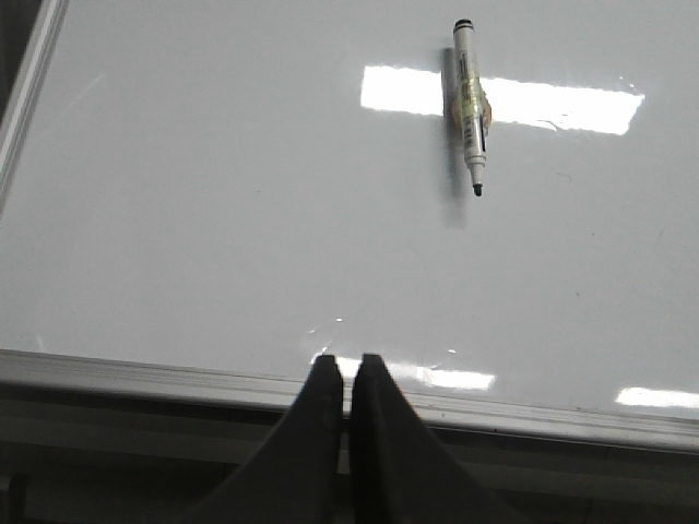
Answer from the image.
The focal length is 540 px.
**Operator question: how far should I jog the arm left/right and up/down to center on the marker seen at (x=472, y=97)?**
3.5 inches right; 1.3 inches up

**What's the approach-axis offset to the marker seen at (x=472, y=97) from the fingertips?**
11.3 inches

